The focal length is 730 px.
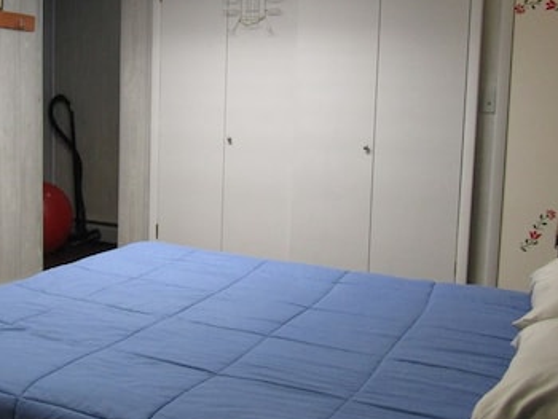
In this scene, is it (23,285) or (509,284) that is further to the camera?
(509,284)

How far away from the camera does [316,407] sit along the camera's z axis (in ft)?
5.93

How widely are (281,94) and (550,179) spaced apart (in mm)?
1662

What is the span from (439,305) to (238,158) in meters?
2.45

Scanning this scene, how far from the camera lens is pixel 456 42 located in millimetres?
4242

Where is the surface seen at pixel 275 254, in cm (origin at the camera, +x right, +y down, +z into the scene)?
(-3, 29, 487)

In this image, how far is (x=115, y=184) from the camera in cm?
642

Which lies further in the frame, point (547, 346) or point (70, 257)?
point (70, 257)

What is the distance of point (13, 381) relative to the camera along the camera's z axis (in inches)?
73.3

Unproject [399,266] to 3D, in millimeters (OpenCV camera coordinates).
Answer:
(720, 342, 4537)

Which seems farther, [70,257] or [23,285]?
[70,257]

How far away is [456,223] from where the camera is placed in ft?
14.4

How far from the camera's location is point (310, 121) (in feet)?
15.0

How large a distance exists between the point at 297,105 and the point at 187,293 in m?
2.21

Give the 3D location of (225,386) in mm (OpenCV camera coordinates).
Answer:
(-140, 453, 1897)

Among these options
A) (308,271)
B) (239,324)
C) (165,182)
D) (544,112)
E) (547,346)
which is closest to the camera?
(547,346)

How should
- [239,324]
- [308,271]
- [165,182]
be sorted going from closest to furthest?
[239,324] → [308,271] → [165,182]

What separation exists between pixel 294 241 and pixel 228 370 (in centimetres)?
276

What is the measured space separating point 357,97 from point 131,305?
2.41 metres

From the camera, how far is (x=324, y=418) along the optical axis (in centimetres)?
175

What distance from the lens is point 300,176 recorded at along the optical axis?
15.3 feet

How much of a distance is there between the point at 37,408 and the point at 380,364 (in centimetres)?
93

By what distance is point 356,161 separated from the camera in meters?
4.52
